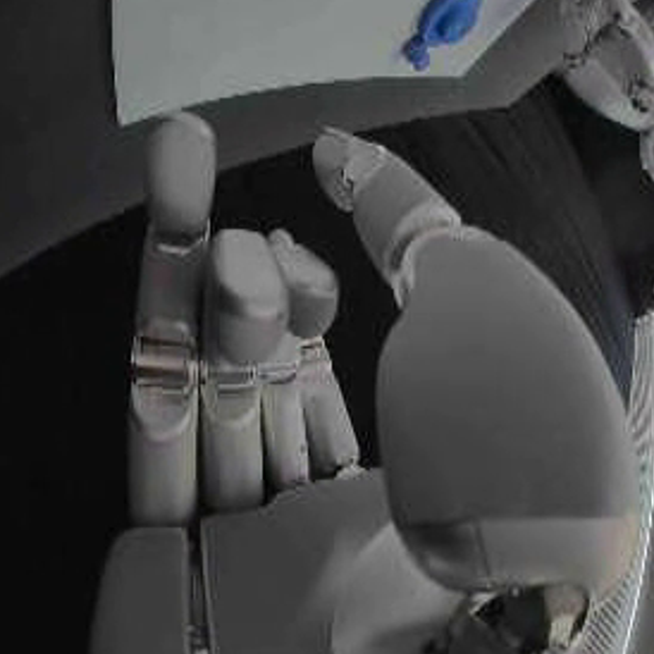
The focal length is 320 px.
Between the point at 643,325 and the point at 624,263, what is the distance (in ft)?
1.75

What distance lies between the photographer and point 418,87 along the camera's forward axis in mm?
344

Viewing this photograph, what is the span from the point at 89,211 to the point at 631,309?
3561 mm

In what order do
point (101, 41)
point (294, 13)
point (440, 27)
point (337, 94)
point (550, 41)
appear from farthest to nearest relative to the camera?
1. point (550, 41)
2. point (337, 94)
3. point (440, 27)
4. point (294, 13)
5. point (101, 41)

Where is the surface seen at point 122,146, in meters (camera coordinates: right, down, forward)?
(-0.141, -0.093, 0.182)

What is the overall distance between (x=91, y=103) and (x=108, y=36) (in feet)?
0.13

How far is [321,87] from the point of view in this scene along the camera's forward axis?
0.835ft

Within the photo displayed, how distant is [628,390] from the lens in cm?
180.3

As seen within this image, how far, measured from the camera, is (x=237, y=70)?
0.17 m

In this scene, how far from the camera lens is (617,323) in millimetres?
1818

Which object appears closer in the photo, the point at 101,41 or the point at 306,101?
the point at 101,41

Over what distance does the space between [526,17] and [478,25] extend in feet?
0.38

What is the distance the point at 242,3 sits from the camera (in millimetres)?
130

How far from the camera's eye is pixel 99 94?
5.33 inches

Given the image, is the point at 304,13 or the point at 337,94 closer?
the point at 304,13

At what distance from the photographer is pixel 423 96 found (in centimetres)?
37.6

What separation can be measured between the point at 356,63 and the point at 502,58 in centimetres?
31.2

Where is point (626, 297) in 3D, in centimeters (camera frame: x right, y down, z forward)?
(264.9, -14.8, 207.5)

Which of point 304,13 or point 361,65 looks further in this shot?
point 361,65

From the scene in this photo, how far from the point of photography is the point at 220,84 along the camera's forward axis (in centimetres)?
17.8

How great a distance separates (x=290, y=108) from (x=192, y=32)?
0.461ft

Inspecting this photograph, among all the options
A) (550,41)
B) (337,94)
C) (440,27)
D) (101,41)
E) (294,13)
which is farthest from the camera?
(550,41)

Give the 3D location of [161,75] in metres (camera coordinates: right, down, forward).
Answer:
(-0.095, -0.108, 0.144)
